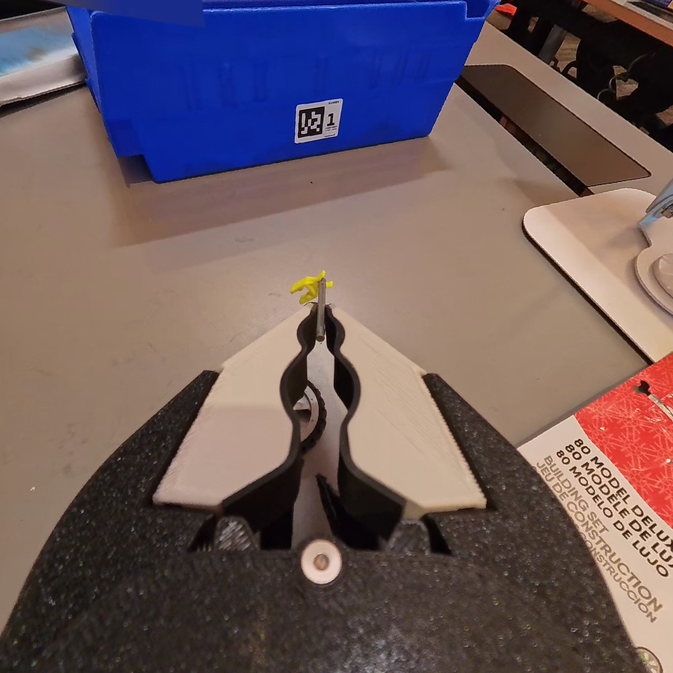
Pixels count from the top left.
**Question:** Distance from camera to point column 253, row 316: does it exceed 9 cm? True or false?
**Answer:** true

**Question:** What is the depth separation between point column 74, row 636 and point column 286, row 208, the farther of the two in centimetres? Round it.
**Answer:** 22

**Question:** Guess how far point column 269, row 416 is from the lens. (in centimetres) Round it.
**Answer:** 8

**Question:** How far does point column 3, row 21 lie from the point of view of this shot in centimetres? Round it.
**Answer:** 32

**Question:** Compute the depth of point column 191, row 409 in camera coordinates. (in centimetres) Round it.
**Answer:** 8

